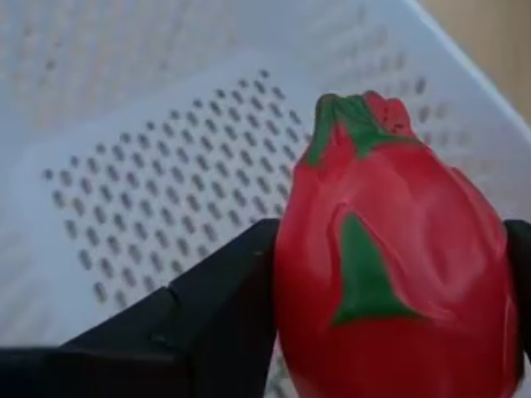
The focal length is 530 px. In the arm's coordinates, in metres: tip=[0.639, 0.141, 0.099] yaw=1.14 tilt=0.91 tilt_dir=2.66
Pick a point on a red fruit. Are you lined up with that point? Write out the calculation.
Red fruit: pixel (394, 285)
Spot straight below the gripper: (393, 248)
Error right in the picture: about -0.004 m
Error up in the picture: about -0.016 m
Picture right, in the arm's axes = (cos(yaw), sin(yaw)) = (cos(1.14), sin(1.14)) = (0.418, 0.909)
Picture up, in the arm's axes = (-sin(yaw), cos(yaw)) = (-0.909, 0.418)
Move = error right * picture right + error up * picture up = -0.004 * (0.418, 0.909) + (-0.016) * (-0.909, 0.418) = (0.013, -0.010) m
New position = tip + move = (0.639, 0.141) + (0.013, -0.010) = (0.652, 0.131) m
Length of the move = sqrt(0.013^2 + (-0.010)^2) = 0.016 m
Lined up (within 0.02 m)? 0.016 < 0.02, so yes
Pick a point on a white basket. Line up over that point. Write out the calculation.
White basket: pixel (0, 57)
Spot straight below the gripper: (393, 248)
Error right in the picture: about -0.130 m
Error up in the picture: about 0.086 m
Picture right, in the arm's axes = (cos(yaw), sin(yaw)) = (cos(1.14), sin(1.14)) = (0.418, 0.909)
Picture up, in the arm's axes = (-sin(yaw), cos(yaw)) = (-0.909, 0.418)
Move = error right * picture right + error up * picture up = -0.130 * (0.418, 0.909) + 0.086 * (-0.909, 0.418) = (-0.133, -0.082) m
New position = tip + move = (0.639, 0.141) + (-0.133, -0.082) = (0.506, 0.059) m
Length of the move = sqrt((-0.133)^2 + (-0.082)^2) = 0.156 m
Lined up before moving (within 0.02 m)? 0.156 >= 0.02, so no
